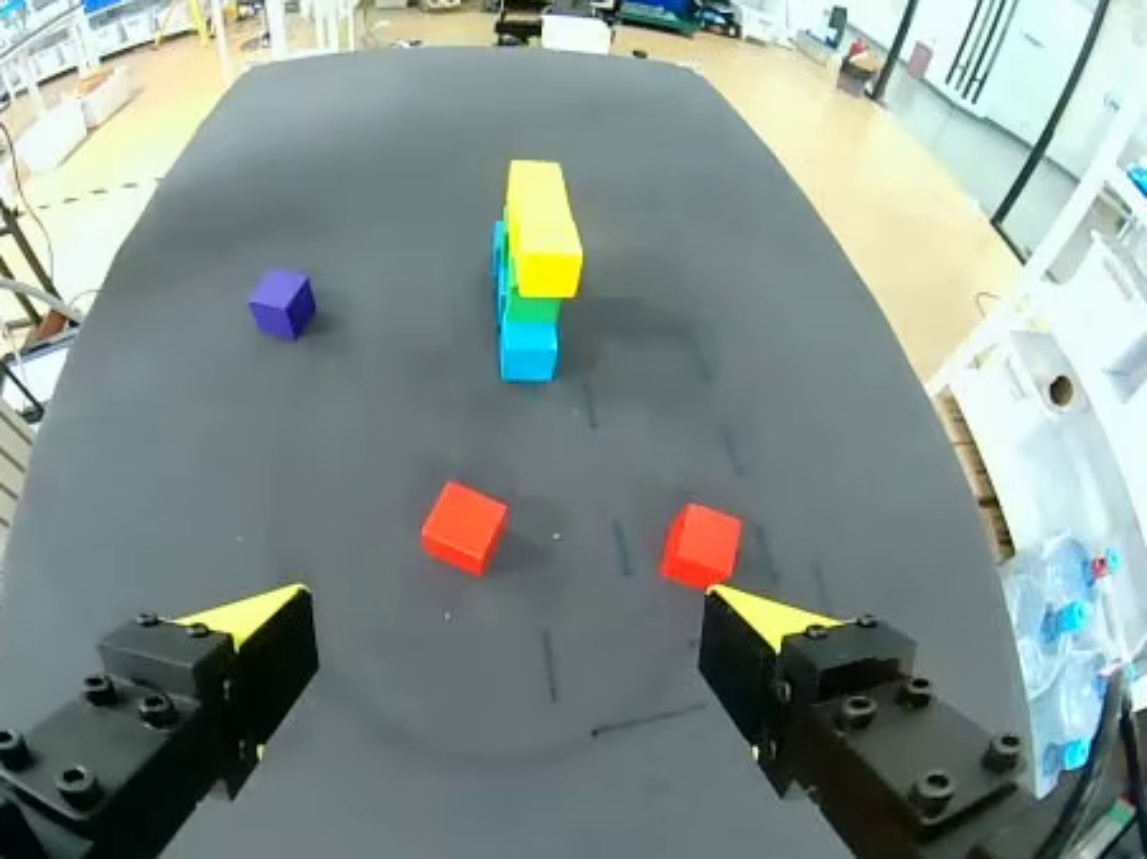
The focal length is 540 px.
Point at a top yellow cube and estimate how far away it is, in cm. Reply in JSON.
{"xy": [548, 252], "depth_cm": 25.6}
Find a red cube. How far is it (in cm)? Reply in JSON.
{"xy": [464, 527], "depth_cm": 23.7}
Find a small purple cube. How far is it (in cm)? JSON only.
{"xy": [283, 303], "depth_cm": 30.1}
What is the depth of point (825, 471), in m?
0.306
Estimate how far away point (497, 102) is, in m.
0.536
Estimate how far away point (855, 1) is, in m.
3.263
